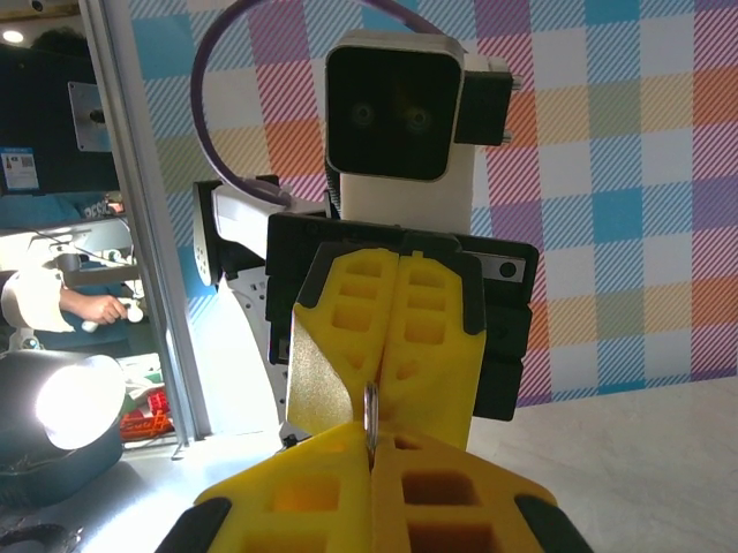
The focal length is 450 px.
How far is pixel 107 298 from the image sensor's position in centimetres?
93.4

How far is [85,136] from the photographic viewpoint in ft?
2.75

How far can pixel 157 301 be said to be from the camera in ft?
2.41

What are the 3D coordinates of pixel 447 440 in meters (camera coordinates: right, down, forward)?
(0.020, 0.038, 0.106)

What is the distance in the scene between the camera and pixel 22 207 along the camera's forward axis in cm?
87.5

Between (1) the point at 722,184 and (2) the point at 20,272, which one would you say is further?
(2) the point at 20,272

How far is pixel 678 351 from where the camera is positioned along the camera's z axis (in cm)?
81.4

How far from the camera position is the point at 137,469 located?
0.71m

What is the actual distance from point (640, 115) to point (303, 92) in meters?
0.54

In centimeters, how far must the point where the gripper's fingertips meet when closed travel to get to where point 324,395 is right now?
1.7

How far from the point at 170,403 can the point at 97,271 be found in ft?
0.97

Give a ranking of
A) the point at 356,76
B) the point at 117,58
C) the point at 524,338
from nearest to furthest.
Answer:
the point at 356,76 < the point at 524,338 < the point at 117,58

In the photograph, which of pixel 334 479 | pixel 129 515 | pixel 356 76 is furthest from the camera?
pixel 129 515

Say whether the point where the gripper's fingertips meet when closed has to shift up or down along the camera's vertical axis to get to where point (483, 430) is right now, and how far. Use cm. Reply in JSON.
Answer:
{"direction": "down", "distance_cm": 20.1}

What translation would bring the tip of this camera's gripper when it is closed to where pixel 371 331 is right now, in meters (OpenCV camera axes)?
(0.001, -0.022, 0.020)

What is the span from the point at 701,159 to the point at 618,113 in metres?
0.17

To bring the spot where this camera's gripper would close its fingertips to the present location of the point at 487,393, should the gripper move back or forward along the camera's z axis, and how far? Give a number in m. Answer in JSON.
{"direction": "forward", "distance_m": 0.074}

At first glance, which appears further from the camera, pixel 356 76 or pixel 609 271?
pixel 609 271

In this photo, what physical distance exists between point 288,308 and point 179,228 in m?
0.63

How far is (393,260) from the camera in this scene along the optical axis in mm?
138

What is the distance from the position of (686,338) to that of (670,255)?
0.16 metres

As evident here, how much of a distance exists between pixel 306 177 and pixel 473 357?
66.1 cm

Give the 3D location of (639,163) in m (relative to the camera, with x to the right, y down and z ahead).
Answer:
(0.456, -0.191, 0.744)

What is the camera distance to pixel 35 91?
768mm

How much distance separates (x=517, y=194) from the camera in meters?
0.74

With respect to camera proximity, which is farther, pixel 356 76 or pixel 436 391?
pixel 356 76

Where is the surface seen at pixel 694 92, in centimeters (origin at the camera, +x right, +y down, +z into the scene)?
(53.4, -29.9, 72.3)
